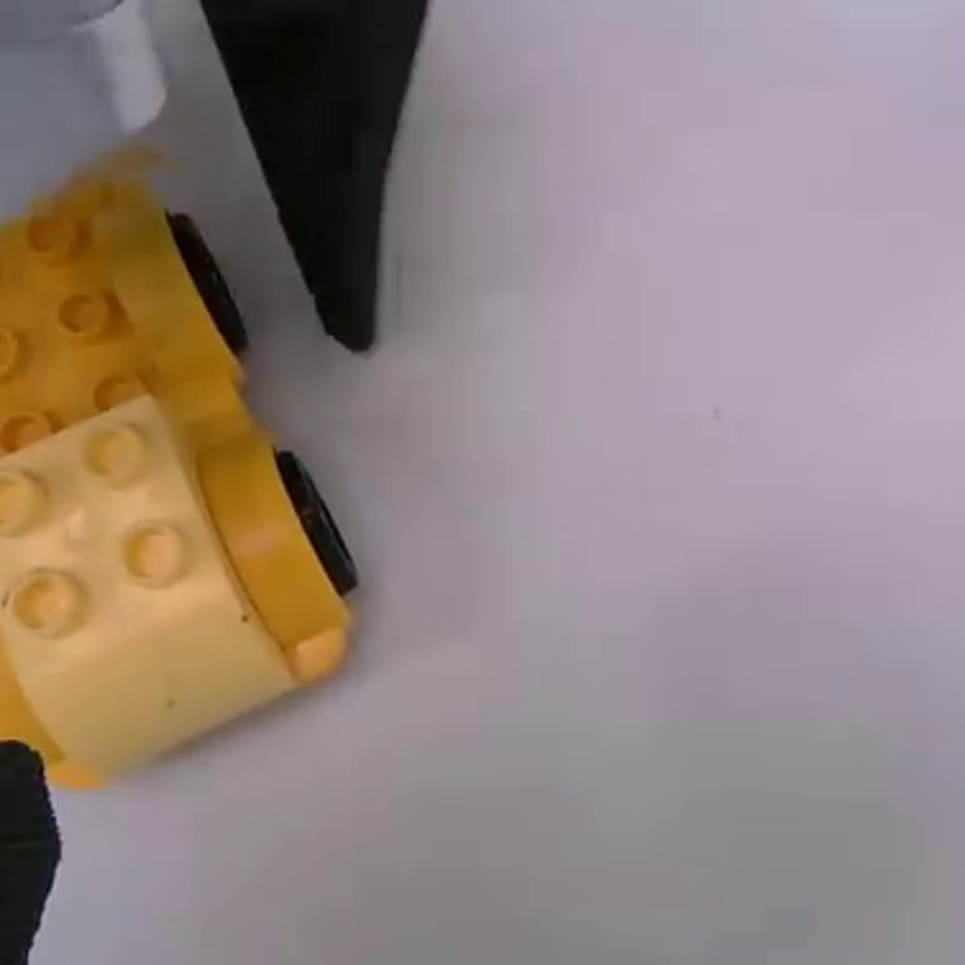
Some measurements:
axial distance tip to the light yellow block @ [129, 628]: 4.4cm
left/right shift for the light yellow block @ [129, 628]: Left by 5.6cm
